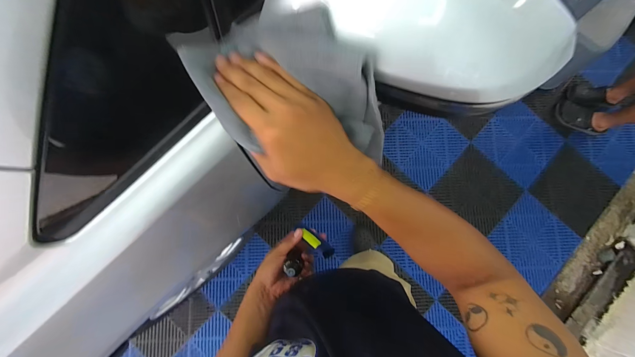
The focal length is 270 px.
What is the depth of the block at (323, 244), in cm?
50.0
